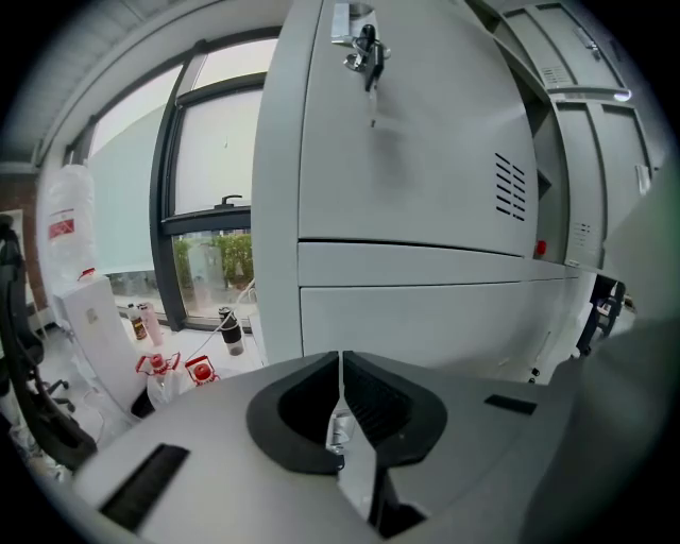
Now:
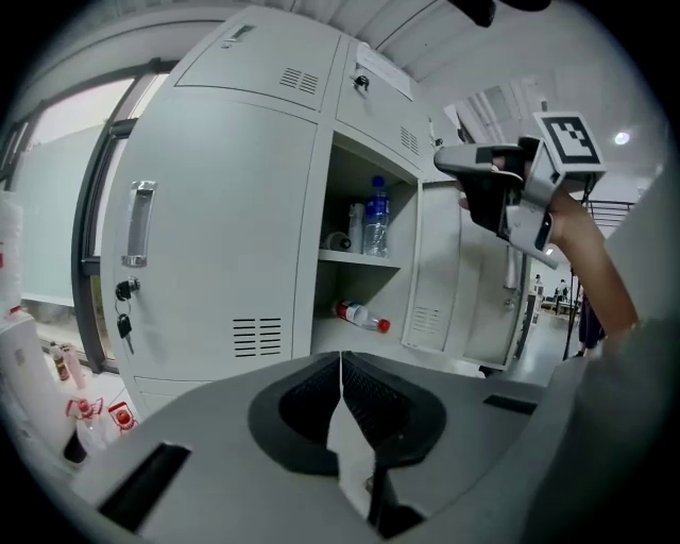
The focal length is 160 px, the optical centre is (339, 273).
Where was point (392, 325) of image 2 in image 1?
[548, 246]
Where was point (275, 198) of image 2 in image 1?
out of view
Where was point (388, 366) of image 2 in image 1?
on the gripper
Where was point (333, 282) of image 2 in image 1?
hidden
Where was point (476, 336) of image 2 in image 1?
out of view
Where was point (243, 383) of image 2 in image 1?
on the gripper
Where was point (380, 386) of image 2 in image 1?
on the gripper
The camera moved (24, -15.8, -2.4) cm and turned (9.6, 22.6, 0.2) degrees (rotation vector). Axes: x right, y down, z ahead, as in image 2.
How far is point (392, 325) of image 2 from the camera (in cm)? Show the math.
In image 1: (548, 246)
Lens distortion: too large to triangulate
Depth by eye ≈ 42.8 cm
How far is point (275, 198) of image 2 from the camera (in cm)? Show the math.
In image 1: out of view, so can't triangulate
Depth by eye ≈ 19.9 cm
